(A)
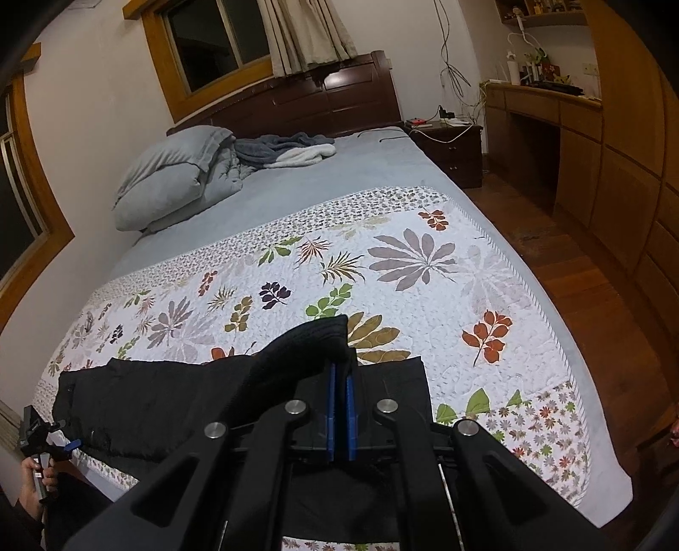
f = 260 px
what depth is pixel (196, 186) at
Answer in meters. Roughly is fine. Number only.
1.1

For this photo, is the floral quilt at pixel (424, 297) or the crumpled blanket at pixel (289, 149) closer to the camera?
floral quilt

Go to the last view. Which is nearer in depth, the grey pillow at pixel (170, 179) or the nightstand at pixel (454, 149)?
grey pillow

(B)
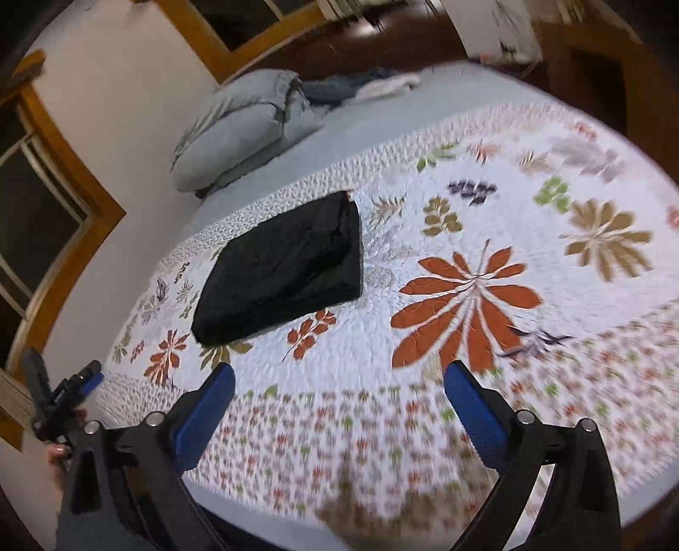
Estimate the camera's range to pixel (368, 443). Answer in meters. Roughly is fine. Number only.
0.2

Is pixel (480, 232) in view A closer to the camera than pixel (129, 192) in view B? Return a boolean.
True

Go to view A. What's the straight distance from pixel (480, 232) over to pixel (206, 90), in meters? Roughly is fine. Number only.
2.3

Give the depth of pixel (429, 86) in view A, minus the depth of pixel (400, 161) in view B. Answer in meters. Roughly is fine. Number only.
0.9

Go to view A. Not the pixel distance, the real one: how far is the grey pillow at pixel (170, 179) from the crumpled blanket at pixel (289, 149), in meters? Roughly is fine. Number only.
0.7

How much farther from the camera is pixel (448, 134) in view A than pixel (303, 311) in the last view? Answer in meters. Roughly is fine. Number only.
1.0

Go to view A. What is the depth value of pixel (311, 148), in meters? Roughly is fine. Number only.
1.2

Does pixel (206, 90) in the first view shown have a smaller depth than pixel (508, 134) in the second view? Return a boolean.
False

